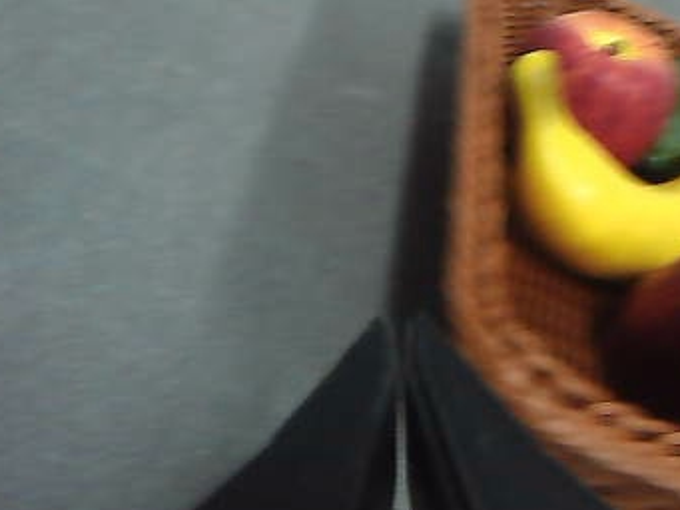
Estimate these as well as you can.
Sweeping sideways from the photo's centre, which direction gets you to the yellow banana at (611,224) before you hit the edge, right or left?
Right
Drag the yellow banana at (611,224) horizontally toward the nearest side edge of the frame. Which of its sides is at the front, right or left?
Right
